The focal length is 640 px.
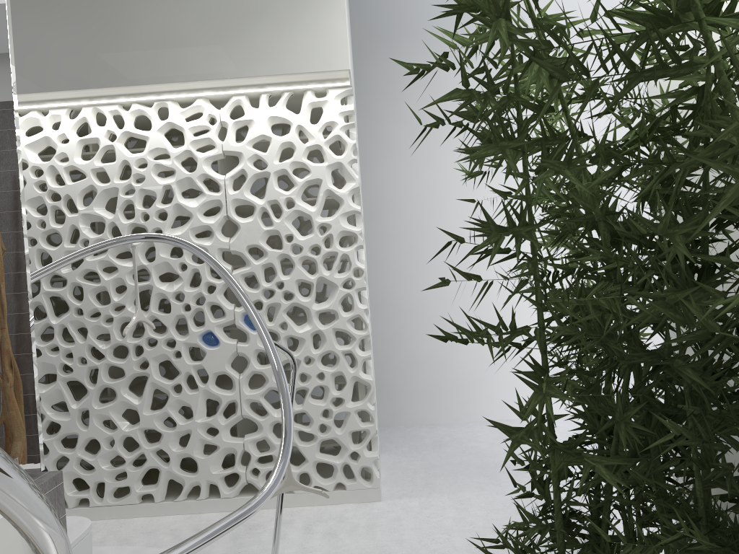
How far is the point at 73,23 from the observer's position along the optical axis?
4387 millimetres

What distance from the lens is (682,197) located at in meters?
2.10

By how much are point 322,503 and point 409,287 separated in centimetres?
286

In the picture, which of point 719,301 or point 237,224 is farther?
point 237,224

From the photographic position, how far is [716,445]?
5.46ft

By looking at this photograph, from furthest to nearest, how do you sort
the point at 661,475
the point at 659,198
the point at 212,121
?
the point at 212,121
the point at 661,475
the point at 659,198

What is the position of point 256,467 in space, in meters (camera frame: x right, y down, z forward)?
(-0.85, 1.43, 4.80)

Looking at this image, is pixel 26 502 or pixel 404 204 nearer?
pixel 26 502

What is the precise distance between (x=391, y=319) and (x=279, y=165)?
9.09 ft

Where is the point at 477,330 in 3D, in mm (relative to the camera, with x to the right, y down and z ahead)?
(304, 151, 1801)

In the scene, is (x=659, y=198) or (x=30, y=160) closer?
(x=659, y=198)

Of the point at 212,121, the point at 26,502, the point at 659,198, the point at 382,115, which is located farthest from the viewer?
the point at 382,115

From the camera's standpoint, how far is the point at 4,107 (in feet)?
8.34

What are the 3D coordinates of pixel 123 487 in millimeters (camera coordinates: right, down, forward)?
(-2000, 1707, 5192)

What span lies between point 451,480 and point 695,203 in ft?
12.2

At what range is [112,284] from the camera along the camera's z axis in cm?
482

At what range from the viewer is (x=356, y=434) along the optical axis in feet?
17.2

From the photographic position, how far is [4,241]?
8.36 ft

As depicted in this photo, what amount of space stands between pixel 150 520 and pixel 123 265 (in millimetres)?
1901

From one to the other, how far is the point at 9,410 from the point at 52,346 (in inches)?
97.6

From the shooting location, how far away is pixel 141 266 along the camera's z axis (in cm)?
482

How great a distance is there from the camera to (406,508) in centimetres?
461

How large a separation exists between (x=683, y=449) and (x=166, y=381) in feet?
12.3
